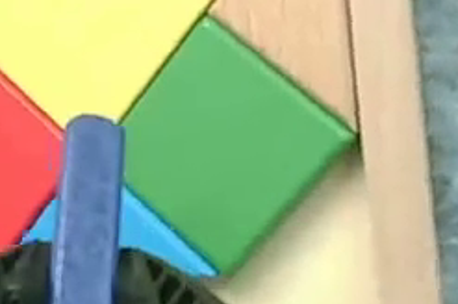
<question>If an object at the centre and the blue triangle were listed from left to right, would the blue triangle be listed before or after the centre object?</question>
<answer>Before.</answer>
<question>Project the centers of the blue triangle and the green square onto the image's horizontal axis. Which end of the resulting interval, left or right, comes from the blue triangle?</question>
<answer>Left.</answer>
